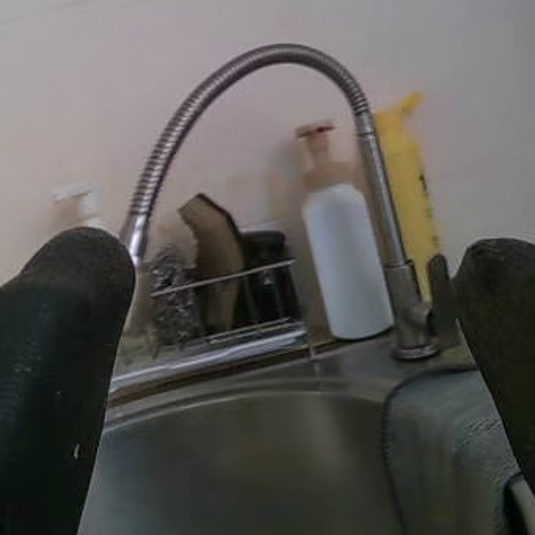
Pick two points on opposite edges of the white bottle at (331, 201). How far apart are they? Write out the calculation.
Real size ≈ 18.7 cm
Edges: (313, 125), (365, 337)
Size in pixels = sqrt((365 - 313)^2 + (337 - 125)^2) = 218 px
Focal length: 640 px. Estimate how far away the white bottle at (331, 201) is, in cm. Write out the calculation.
Depth = focal length * real size / size in pixels = 640 * 18.7 / 218 = 54.9 cm
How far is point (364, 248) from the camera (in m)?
0.54
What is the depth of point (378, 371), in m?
0.48
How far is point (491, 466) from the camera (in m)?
0.33
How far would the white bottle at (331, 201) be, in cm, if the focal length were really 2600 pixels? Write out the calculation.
Depth = focal length * real size / size in pixels = 2600 * 18.7 / 218 = 223.0 cm
